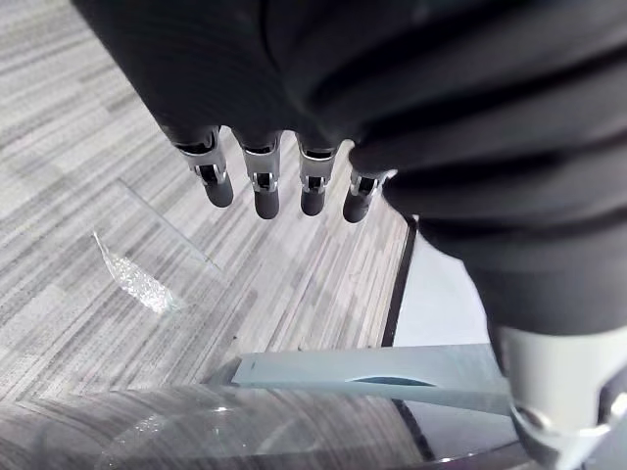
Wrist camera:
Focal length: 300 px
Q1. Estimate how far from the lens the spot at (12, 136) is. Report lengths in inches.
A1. ~19.3 inches

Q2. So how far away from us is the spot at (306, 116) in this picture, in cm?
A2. ~8.2 centimeters

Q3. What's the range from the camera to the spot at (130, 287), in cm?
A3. ~56.9 centimeters

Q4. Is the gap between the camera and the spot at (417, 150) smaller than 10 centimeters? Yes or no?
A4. yes

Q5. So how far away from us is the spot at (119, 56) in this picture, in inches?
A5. ~2.7 inches

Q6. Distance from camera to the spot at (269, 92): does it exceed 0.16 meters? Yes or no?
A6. no

